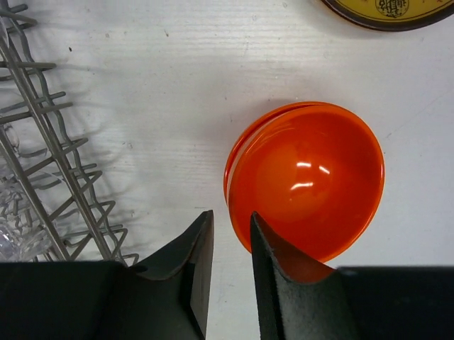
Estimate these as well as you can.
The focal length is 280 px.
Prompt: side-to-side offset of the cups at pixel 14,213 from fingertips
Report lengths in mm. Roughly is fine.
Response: 143 mm left

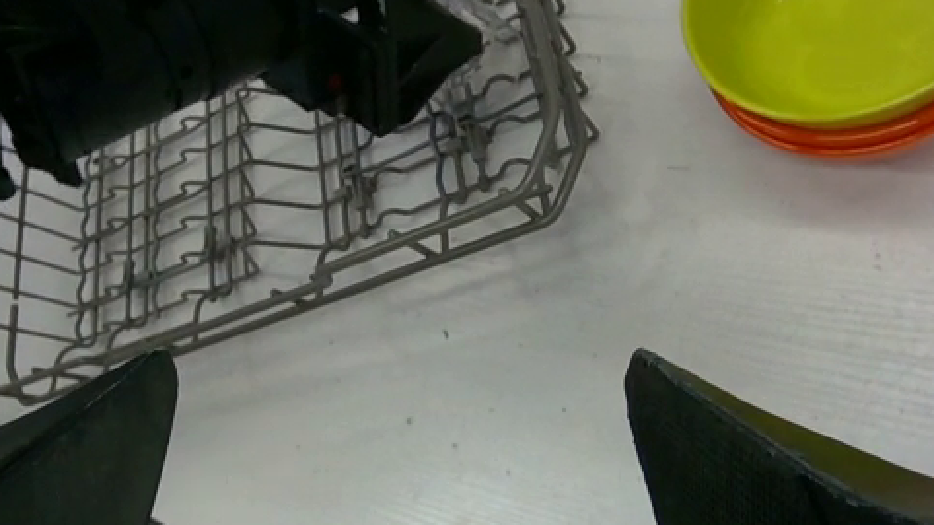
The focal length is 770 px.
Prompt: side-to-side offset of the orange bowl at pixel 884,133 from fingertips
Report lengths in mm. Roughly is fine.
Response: 172 mm right

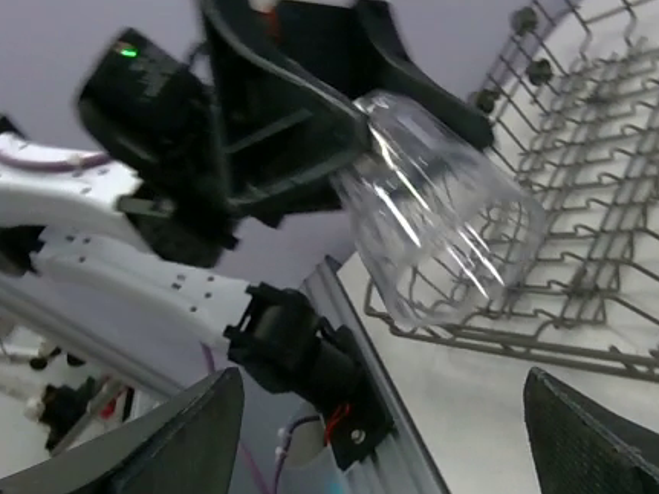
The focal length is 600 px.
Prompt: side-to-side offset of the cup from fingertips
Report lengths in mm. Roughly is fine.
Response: 20 mm right

